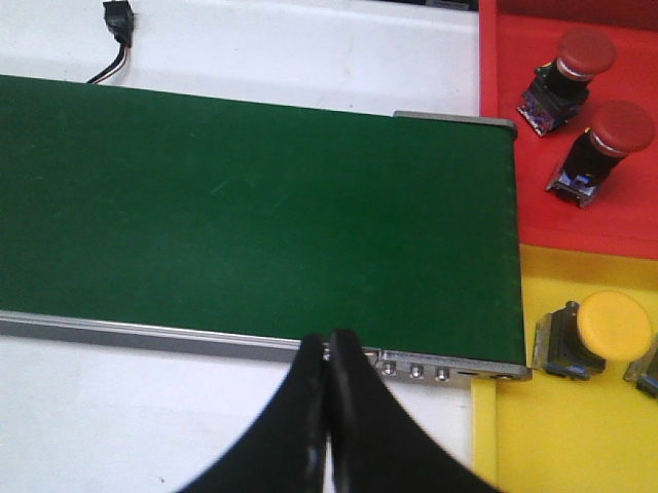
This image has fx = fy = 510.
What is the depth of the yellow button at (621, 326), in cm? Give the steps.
Actual span ≈ 3.6 cm
Edges: (578, 326), (650, 326)
Span in pixels = 650 - 578 = 72 px
Distance = focal length · actual span / span in pixels = 510 · 3.6 / 72 = 25.5 cm
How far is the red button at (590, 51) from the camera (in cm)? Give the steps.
Actual span ≈ 3.7 cm
Edges: (558, 51), (615, 51)
Span in pixels = 615 - 558 = 57 px
Distance = focal length · actual span / span in pixels = 510 · 3.7 / 57 = 33.1 cm
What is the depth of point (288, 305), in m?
0.27
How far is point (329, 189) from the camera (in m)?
0.30
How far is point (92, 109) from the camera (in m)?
0.32
